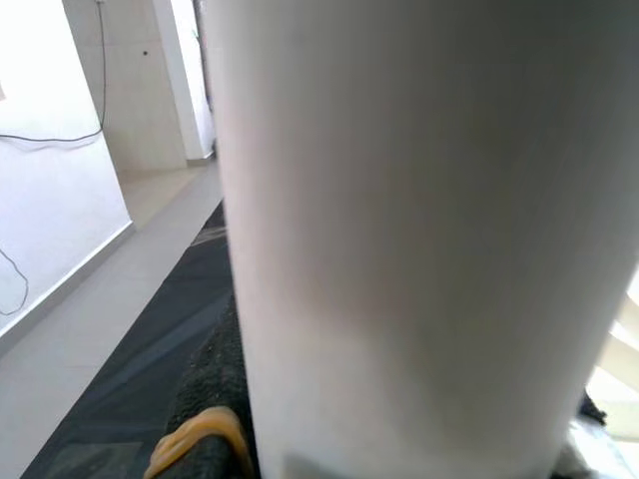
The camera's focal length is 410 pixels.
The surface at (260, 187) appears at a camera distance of 52 mm.
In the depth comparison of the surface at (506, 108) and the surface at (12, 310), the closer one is the surface at (506, 108).
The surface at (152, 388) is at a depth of 343 mm.
